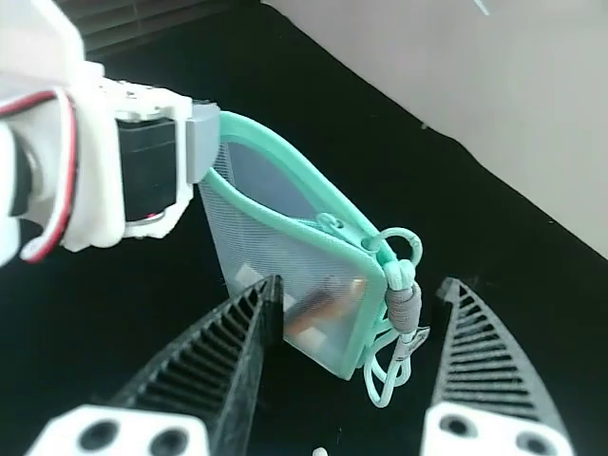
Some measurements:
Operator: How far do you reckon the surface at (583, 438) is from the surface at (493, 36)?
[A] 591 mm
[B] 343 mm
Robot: [B]
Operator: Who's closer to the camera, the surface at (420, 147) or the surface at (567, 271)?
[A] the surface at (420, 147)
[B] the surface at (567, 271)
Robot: [B]
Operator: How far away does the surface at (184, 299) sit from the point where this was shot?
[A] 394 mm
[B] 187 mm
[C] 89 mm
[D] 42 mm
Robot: [A]
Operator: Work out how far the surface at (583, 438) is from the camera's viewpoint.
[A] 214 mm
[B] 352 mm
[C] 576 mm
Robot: [B]
